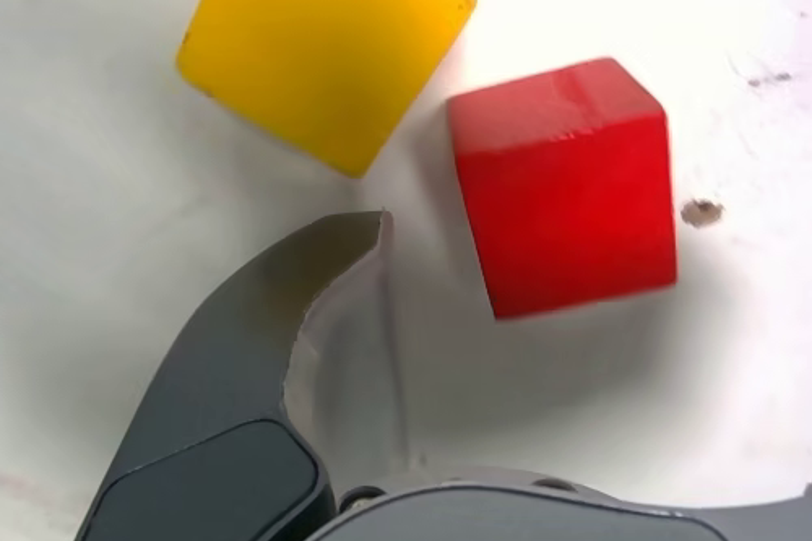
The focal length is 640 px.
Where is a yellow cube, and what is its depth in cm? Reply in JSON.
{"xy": [325, 26], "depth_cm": 10.8}
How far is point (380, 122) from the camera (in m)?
0.118
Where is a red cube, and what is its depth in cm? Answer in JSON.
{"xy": [564, 187], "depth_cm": 12.0}
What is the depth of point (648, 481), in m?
0.225
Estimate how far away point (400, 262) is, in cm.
18.0
